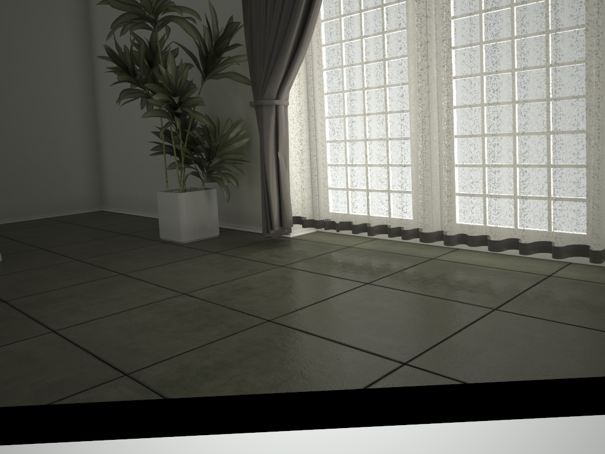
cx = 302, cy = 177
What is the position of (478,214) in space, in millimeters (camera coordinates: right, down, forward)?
(893, 189, 2650)

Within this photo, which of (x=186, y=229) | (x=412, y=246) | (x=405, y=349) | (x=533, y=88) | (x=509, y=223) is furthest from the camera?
(x=186, y=229)

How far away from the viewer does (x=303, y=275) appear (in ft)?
8.64

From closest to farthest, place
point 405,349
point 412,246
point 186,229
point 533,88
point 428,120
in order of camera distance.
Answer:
point 405,349, point 533,88, point 428,120, point 412,246, point 186,229

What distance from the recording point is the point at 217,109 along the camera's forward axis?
4.18 meters

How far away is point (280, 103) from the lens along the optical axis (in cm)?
333

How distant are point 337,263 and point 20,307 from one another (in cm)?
154

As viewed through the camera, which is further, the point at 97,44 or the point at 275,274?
the point at 97,44

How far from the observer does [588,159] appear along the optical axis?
2303 mm

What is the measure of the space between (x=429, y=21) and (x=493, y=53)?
16.0 inches

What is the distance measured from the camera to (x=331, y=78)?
325 cm

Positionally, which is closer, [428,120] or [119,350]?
[119,350]

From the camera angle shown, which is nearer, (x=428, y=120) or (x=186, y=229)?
(x=428, y=120)

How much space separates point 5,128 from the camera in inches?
201

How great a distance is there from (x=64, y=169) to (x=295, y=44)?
137 inches

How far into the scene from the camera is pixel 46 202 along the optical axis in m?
5.38

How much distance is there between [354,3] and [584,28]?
1265 mm

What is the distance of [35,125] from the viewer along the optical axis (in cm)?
529

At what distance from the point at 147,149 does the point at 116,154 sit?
66 cm

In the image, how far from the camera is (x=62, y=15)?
17.9 feet

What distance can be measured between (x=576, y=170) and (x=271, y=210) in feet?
5.69

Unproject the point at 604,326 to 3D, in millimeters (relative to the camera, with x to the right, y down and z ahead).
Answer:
(1037, 510, 1793)

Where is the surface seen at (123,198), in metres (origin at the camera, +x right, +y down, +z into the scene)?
(-1.88, 0.22, 5.46)
